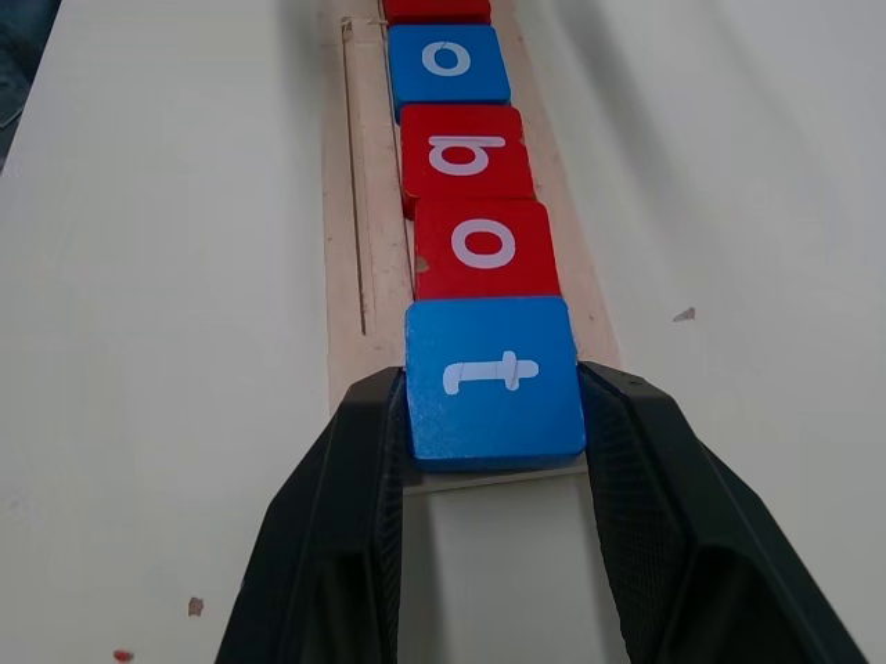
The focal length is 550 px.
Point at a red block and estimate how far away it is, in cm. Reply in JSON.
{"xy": [478, 248], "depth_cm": 12.1}
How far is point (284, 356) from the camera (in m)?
0.120
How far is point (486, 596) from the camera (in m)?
0.102
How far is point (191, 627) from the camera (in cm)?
9.7
